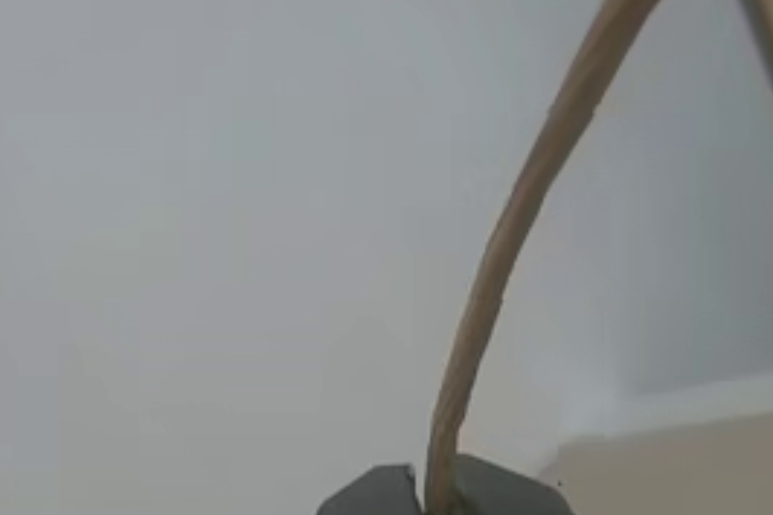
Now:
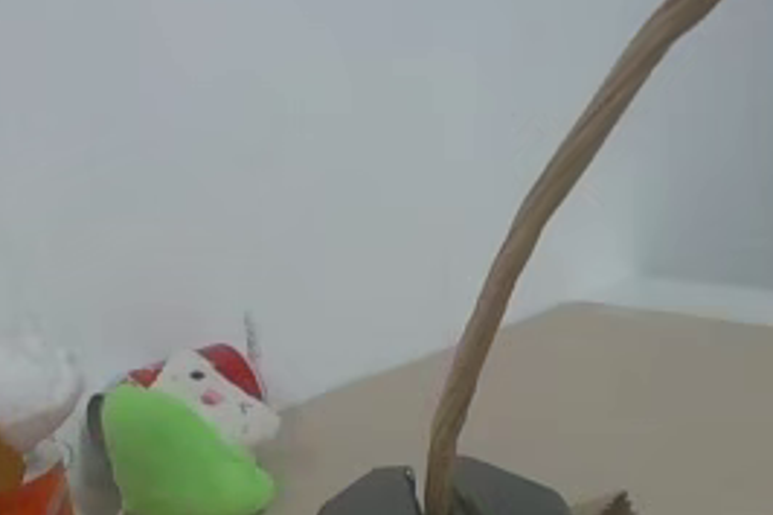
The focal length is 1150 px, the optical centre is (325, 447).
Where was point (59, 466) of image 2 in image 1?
out of view
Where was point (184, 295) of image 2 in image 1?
out of view
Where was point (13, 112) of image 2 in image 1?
[18, 461]
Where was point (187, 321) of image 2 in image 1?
out of view
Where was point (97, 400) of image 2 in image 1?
out of view
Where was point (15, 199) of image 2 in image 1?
out of view
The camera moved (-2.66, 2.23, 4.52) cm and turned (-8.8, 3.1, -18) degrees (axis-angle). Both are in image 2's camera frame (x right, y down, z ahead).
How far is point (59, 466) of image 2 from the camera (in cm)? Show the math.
Match in image 1: out of view, so can't triangulate
Depth by eye ≈ 43.6 cm
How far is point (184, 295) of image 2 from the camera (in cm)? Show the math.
Match in image 1: out of view, so can't triangulate
Depth by eye ≈ 63.6 cm
